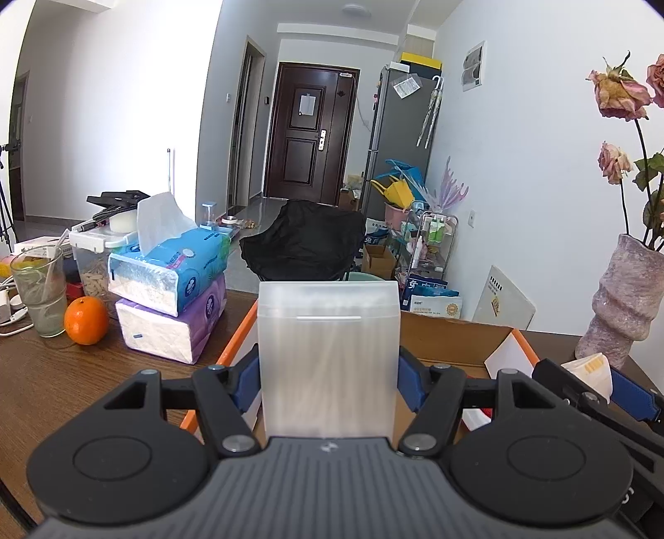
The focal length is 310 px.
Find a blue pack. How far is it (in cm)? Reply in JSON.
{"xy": [164, 279], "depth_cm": 27.2}
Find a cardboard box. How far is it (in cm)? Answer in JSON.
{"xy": [379, 263], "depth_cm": 210.7}
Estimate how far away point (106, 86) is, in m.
1.882
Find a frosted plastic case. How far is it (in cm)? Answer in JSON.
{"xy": [328, 339], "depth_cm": 11.6}
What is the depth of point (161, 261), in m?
0.277
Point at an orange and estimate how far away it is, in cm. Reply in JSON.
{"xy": [86, 317], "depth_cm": 27.9}
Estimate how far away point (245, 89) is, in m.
3.044
